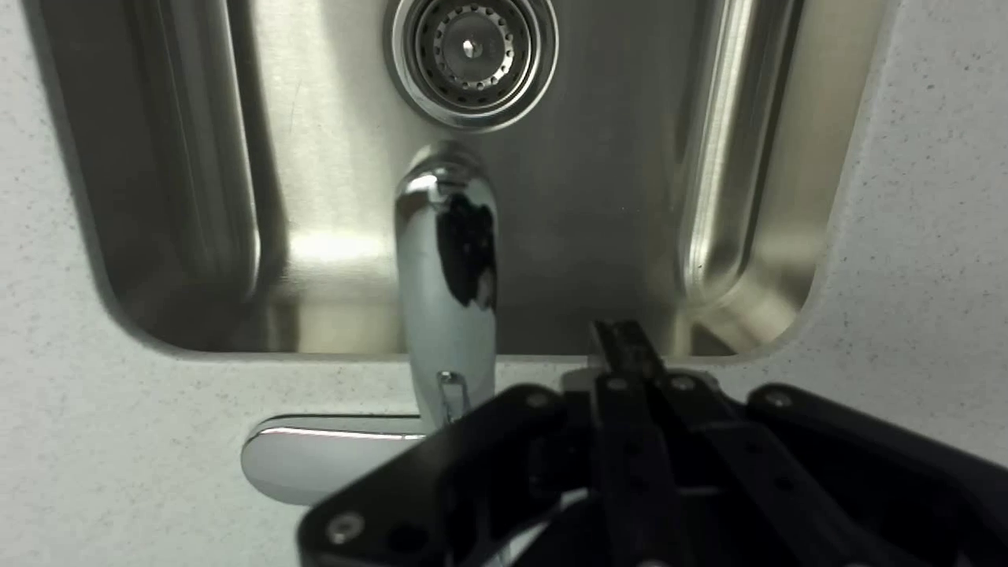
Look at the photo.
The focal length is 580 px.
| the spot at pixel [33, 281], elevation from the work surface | 0.000 m |
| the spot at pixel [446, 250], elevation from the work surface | 0.146 m |
